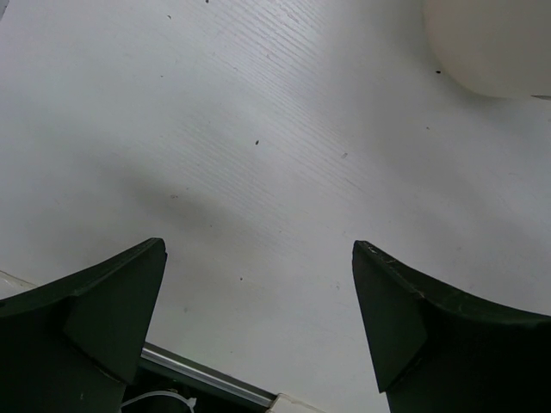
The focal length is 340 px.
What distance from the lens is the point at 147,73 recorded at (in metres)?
0.243

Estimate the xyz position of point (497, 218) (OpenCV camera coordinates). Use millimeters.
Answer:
(218, 9, 320)

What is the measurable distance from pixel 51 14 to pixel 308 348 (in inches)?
13.55

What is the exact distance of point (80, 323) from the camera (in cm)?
8.5

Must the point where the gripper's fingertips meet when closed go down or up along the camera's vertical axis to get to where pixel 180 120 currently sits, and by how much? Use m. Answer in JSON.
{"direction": "up", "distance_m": 0.085}

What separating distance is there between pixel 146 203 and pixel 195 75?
0.106 meters

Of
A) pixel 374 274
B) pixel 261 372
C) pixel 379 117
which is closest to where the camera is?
pixel 374 274

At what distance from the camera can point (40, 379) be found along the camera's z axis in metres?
0.071

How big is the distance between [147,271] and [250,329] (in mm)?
209

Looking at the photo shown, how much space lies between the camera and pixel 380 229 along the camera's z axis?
30.6 cm

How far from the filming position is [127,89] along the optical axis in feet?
0.800

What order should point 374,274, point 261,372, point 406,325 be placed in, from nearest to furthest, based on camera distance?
point 406,325 < point 374,274 < point 261,372

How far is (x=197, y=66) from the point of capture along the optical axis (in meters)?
0.246

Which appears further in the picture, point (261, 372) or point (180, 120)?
point (261, 372)

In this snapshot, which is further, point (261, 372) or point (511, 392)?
point (261, 372)

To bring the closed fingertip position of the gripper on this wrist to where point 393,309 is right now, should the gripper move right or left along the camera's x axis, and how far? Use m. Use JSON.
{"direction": "right", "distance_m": 0.042}

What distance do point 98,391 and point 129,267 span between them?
38mm

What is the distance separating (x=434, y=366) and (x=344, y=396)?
331 millimetres

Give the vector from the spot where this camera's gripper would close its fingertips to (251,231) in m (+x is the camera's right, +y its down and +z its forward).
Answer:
(-0.009, 0.002, 0.140)

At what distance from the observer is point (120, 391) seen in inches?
4.31

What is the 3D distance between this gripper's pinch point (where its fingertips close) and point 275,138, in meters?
0.141

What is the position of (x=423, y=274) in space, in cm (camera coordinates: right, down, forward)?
(4.6, 1.9, 9.9)

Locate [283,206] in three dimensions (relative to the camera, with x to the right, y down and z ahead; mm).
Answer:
(12, -3, 287)

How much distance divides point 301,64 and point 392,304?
0.208 metres

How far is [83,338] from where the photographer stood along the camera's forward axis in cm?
8.7

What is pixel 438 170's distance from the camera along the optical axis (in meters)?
0.296

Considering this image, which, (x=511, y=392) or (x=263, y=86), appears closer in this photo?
(x=511, y=392)
